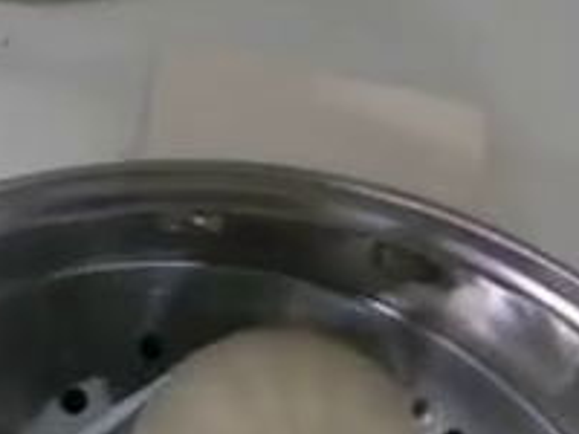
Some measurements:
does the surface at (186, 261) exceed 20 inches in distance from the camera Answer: Nope.
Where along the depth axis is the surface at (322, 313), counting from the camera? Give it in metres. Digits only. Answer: 0.241
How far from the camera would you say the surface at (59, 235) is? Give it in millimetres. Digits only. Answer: 196
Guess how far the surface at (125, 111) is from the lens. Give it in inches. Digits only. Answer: 16.8
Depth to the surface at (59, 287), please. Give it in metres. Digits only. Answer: 0.237
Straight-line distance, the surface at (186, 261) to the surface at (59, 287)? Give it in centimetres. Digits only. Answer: 3.3
